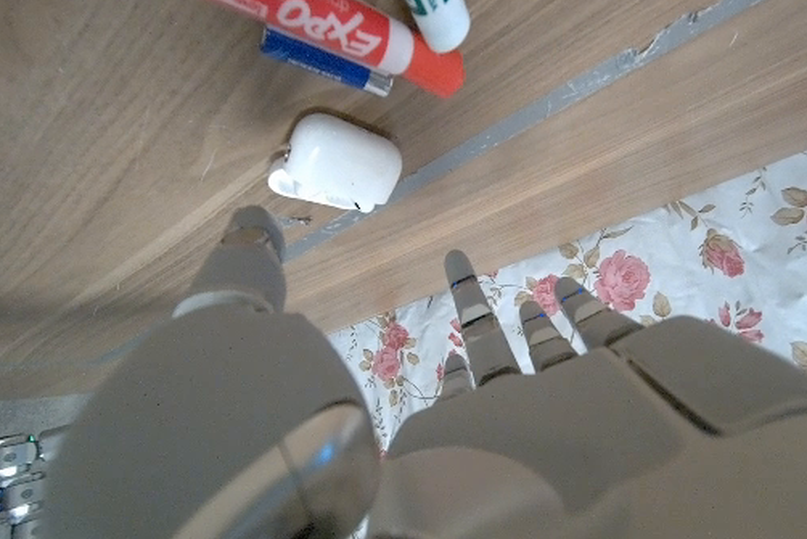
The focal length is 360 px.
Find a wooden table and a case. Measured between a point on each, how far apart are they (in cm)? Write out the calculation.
Wooden table: pixel (90, 166), depth: about 16.8 cm
Case: pixel (333, 160), depth: about 17.3 cm
Difference across the image: about 11.3 cm
Depth difference = 17.3 - 16.8 = 0.5 cm
Straight-line distance = sqrt(difference across the image^2 + depth difference^2) = sqrt(11.3^2 + 0.5^2) = 11.3 cm
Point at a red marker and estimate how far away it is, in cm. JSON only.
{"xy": [331, 28], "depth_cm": 11.7}
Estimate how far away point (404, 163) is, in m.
0.222
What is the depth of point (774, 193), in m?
0.366
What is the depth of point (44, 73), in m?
0.126
